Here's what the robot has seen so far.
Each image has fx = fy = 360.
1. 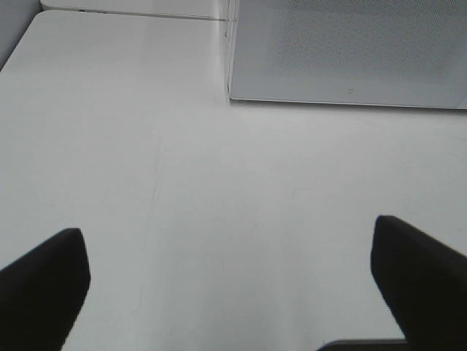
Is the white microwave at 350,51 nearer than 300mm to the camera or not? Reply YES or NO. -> NO
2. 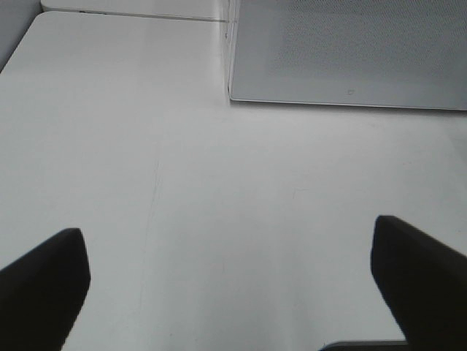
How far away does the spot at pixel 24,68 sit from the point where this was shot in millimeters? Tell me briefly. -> The depth is 568mm.
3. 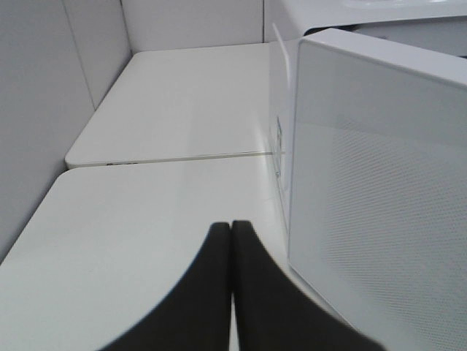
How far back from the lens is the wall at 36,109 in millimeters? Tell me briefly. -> Maybe 548mm.
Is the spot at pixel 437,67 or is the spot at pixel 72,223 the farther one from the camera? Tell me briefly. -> The spot at pixel 72,223 is farther.
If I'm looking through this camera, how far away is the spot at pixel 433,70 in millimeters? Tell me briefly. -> About 190mm from the camera.
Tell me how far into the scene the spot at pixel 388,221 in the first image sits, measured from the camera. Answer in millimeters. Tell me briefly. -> Around 112mm.
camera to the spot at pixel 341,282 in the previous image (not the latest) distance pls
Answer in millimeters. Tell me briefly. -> I'd say 383mm.
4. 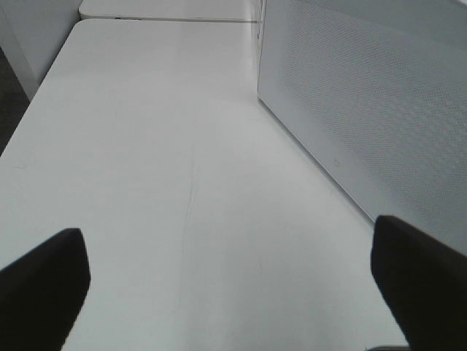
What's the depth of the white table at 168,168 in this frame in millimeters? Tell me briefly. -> That's 466mm.
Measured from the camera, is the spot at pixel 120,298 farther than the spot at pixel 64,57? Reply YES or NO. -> NO
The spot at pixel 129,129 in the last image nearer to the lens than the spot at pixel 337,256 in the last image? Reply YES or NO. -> NO
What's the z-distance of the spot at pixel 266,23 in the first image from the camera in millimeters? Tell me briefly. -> 443mm.
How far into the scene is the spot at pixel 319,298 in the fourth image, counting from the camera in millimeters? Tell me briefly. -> Maybe 362mm.
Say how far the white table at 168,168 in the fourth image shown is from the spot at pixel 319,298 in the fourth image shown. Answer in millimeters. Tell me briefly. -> Close to 237mm.
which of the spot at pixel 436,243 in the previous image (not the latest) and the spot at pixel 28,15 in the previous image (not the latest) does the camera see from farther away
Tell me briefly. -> The spot at pixel 28,15 in the previous image (not the latest), it's more distant.
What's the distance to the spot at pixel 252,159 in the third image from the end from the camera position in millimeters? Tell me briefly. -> Somewhere near 484mm.
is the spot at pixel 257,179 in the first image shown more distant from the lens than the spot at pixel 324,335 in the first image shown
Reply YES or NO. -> YES
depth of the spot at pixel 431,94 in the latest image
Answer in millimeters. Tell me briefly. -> It's about 287mm away.
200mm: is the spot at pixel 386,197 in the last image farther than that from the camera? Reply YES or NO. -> YES
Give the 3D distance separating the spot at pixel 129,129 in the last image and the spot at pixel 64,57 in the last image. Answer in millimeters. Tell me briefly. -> It's about 218mm.
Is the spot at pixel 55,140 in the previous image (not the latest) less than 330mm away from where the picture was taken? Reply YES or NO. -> NO
